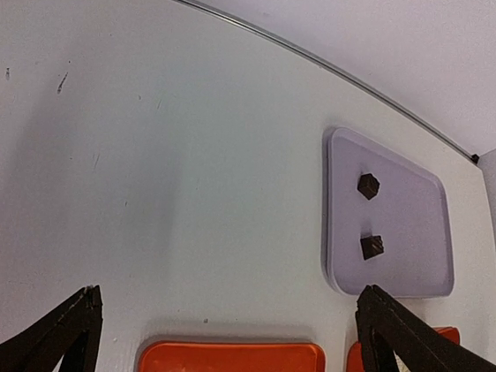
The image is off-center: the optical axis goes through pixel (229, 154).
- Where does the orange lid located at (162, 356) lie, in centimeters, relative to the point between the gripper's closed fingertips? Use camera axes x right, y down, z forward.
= [-5.4, 11.2, 11.0]
